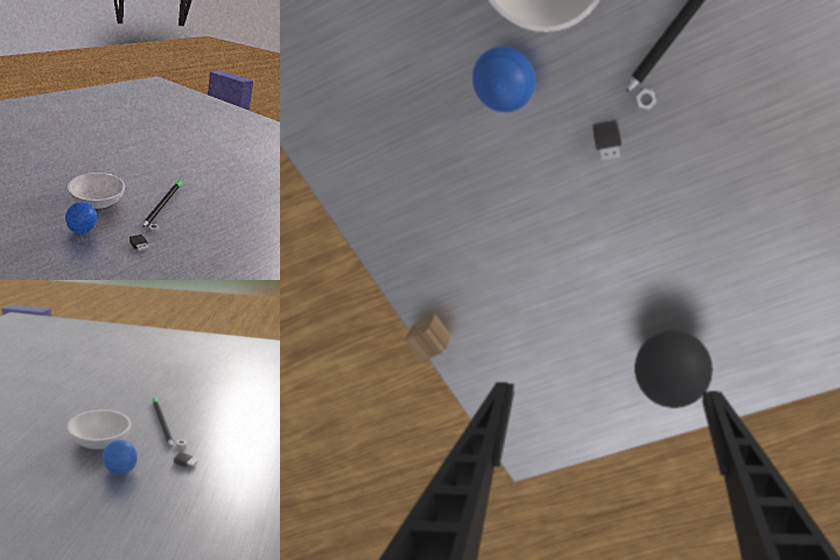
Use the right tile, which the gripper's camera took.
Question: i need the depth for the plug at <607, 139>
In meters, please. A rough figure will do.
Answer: roughly 0.42 m

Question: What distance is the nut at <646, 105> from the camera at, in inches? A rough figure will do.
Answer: roughly 16 in

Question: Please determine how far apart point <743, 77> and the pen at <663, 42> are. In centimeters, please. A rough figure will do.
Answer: roughly 6 cm

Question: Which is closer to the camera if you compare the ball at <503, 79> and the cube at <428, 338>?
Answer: the ball

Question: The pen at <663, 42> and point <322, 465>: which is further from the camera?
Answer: point <322, 465>

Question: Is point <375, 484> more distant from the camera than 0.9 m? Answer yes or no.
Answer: yes

